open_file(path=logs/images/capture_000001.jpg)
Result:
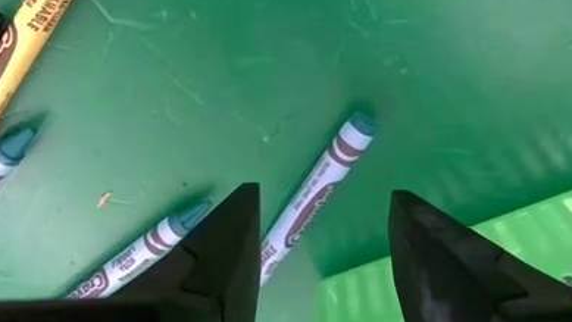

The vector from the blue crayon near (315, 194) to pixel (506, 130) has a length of 0.06 metres.
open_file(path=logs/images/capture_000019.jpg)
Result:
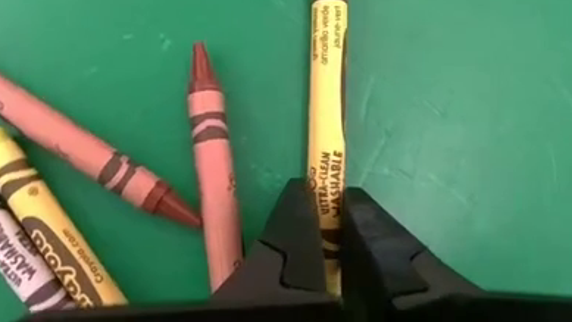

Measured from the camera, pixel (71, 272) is 0.10 metres away.
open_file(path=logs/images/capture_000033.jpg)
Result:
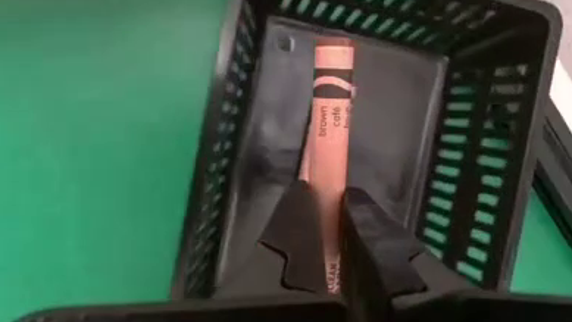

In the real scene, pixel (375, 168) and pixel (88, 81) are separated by 0.13 metres, point to point.
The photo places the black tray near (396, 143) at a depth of 0.21 metres.
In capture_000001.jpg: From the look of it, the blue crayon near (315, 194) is 0.14 metres from the camera.
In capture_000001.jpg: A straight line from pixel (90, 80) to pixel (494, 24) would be 0.10 metres long.
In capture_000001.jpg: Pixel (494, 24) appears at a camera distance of 0.12 metres.
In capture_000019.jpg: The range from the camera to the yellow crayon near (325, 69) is 0.10 metres.
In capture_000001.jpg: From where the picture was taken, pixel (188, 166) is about 0.13 metres away.
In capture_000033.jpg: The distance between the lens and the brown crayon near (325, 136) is 0.10 metres.
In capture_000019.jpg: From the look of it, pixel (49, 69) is 0.10 metres from the camera.
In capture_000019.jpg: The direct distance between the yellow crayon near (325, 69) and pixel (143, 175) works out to 0.04 metres.
